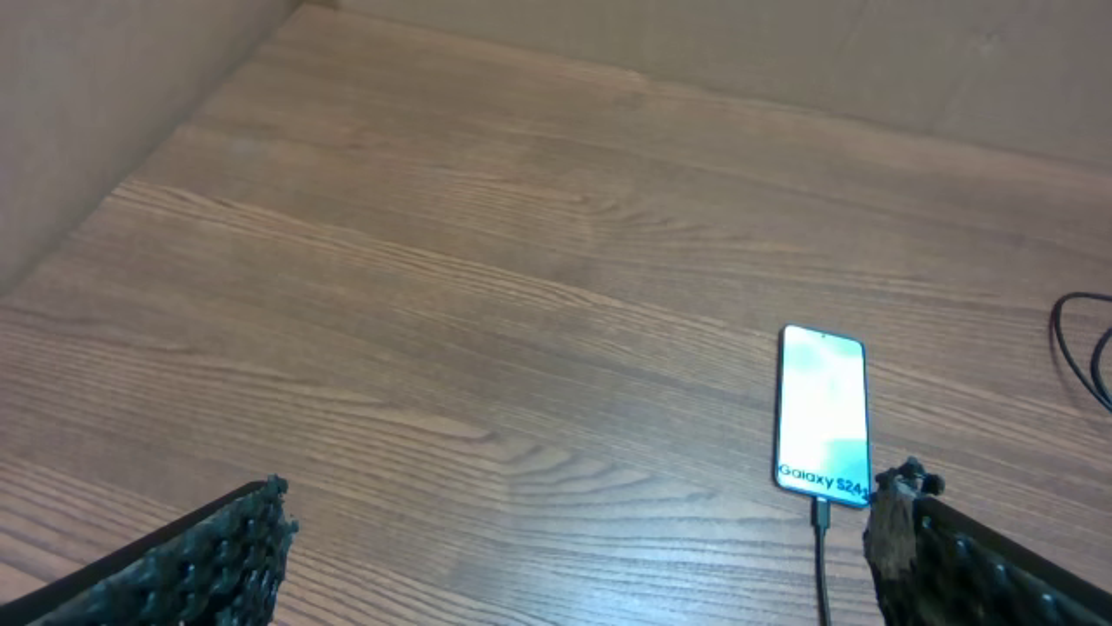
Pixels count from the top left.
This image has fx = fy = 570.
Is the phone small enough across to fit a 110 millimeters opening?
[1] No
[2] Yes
[2]
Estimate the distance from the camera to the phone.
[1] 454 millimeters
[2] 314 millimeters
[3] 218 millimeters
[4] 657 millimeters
[1]
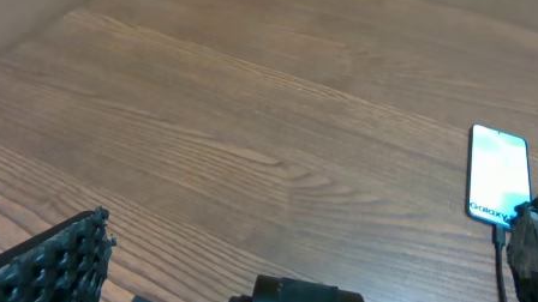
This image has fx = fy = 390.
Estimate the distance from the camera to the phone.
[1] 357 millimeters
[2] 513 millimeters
[2]
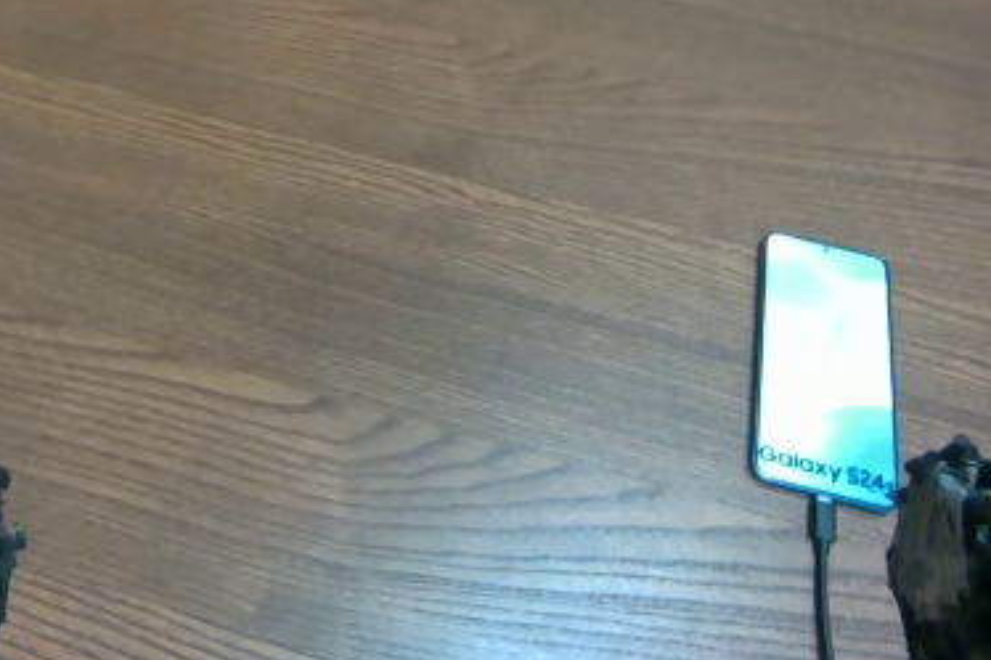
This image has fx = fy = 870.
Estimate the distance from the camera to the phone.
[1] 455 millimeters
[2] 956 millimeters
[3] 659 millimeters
[1]
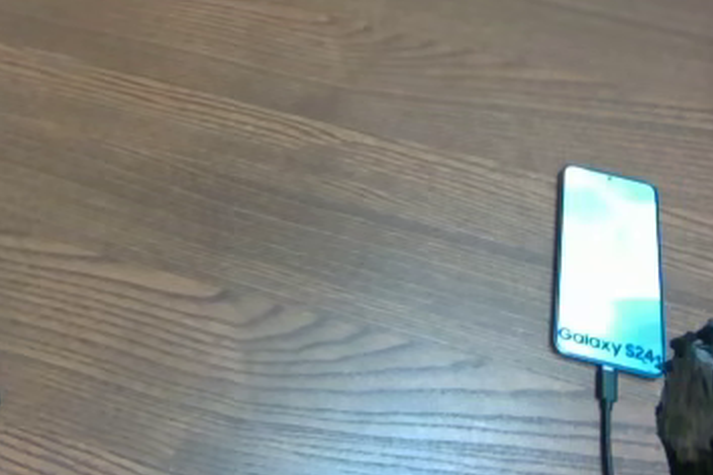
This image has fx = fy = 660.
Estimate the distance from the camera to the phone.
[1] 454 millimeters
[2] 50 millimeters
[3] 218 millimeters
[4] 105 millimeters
[1]
